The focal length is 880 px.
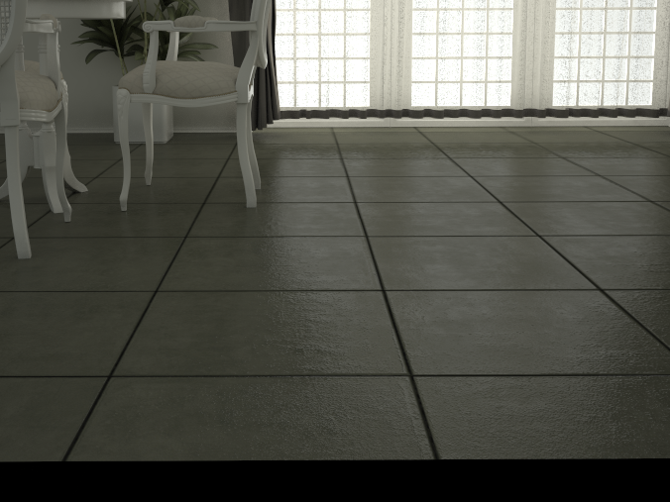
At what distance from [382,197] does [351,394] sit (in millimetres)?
1995

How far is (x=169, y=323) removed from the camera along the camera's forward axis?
213 cm

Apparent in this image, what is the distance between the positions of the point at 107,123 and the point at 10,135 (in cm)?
333

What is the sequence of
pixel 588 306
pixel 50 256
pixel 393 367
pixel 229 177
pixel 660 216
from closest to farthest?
1. pixel 393 367
2. pixel 588 306
3. pixel 50 256
4. pixel 660 216
5. pixel 229 177

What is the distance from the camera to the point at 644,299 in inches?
92.2

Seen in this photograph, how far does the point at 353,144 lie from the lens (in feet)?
17.4

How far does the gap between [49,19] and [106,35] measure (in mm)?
2742

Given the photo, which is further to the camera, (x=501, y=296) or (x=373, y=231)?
(x=373, y=231)

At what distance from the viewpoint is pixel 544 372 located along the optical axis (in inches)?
73.2

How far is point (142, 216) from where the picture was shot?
3287 mm

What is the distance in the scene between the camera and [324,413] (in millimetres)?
1660

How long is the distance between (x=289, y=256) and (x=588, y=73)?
3.83 meters

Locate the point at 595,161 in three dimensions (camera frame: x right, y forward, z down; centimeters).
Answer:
(136, 463, -47)

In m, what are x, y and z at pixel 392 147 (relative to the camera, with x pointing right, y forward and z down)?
(0.34, 5.18, -0.62)

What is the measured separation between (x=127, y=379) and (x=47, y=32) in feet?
4.44

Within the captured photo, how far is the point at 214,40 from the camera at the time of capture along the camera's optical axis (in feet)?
18.8

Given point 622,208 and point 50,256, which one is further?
point 622,208

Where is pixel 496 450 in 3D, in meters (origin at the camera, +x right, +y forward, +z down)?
(0.27, 1.53, 0.33)

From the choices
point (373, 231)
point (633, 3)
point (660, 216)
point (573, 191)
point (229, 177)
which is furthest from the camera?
point (633, 3)

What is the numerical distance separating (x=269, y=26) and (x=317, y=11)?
0.43 metres

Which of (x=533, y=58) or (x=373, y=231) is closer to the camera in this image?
(x=373, y=231)

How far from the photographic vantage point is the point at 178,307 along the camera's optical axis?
7.36 feet

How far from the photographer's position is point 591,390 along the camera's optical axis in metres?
1.77
